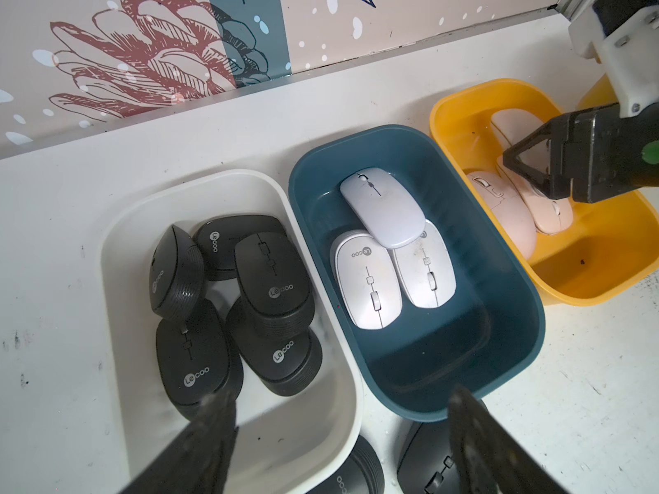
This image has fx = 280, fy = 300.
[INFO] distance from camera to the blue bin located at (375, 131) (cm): 29.2
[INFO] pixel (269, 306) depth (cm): 22.5
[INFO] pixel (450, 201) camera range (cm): 28.8
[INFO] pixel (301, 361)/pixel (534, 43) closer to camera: pixel (301, 361)
